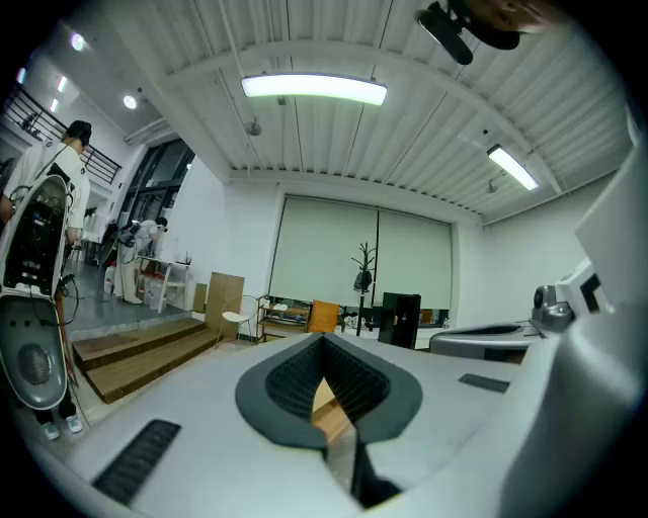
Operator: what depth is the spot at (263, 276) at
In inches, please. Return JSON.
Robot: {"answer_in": 89.9}
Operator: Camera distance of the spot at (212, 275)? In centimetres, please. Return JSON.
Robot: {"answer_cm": 219.4}
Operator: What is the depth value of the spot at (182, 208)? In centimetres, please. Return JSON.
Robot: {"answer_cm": 237.9}
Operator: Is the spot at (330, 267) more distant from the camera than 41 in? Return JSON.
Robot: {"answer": true}
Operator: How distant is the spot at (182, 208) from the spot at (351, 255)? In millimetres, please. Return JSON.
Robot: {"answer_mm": 3451}
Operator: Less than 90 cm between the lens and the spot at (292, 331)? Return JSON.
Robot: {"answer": false}
